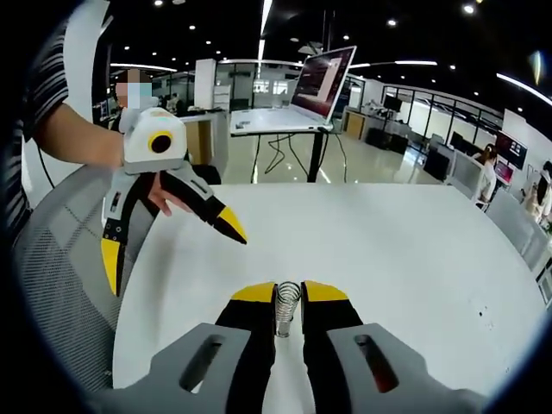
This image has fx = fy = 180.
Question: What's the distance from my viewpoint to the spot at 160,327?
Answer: 0.5 feet.

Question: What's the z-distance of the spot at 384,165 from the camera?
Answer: 10.7 feet.

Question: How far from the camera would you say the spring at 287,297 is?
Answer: 0.4 feet.

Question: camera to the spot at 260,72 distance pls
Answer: 14.0 feet.

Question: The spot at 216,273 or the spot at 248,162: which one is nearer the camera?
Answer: The spot at 216,273.

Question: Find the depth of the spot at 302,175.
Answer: 7.5 feet.

